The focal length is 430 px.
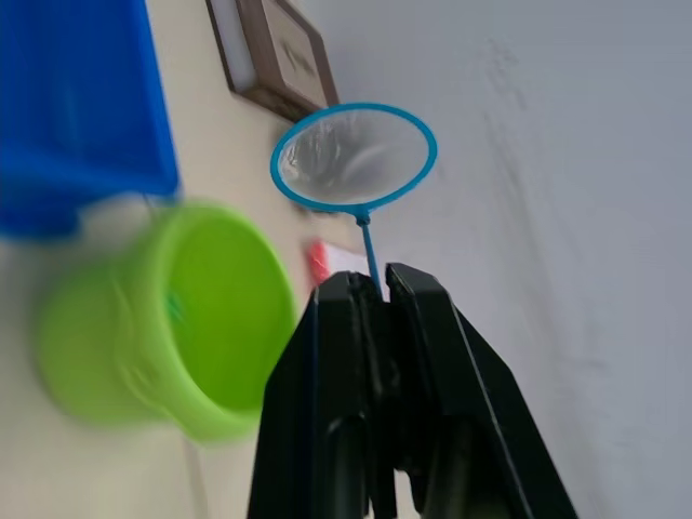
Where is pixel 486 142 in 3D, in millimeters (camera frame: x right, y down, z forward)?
(217, -177, 653)

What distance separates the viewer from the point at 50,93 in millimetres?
218

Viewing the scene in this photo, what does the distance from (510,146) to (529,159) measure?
3.4 centimetres

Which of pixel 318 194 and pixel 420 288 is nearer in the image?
pixel 420 288

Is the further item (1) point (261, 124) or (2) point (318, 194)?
(1) point (261, 124)

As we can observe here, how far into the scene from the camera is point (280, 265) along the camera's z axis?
0.224 m

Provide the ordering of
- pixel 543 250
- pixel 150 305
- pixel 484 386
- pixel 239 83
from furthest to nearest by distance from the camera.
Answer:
pixel 543 250, pixel 239 83, pixel 150 305, pixel 484 386

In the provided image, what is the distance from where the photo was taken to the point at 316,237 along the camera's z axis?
0.514 meters

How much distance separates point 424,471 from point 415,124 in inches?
5.58

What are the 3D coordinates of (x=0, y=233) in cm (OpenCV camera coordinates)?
(-15.7, -1.1, 18.9)

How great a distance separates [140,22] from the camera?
20.1 cm

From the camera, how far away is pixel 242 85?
440mm

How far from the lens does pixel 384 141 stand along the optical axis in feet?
0.568

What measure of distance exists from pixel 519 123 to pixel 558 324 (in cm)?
30.3

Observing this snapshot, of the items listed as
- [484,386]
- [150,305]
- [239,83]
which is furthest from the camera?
[239,83]

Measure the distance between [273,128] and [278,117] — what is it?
2.7cm

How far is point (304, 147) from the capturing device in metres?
0.185

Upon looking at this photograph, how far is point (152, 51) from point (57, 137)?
6.8 centimetres

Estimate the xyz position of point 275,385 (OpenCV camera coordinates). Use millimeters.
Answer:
(-11, 20, 64)

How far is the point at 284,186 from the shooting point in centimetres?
18.0

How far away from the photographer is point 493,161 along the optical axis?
647mm

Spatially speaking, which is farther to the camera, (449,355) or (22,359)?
(22,359)

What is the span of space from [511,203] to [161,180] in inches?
21.91
